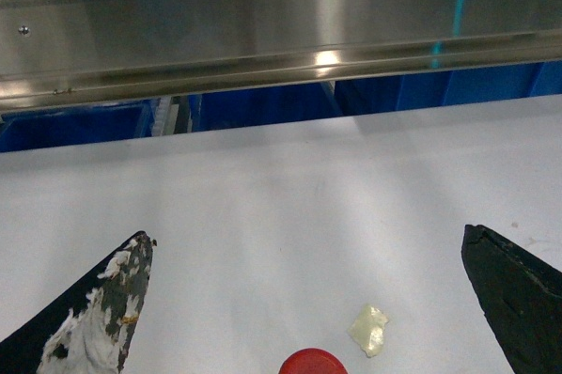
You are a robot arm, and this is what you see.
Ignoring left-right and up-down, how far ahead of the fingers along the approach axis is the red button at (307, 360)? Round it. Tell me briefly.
0.04 metres forward.

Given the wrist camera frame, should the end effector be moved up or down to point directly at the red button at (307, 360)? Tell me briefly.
Looks like down.

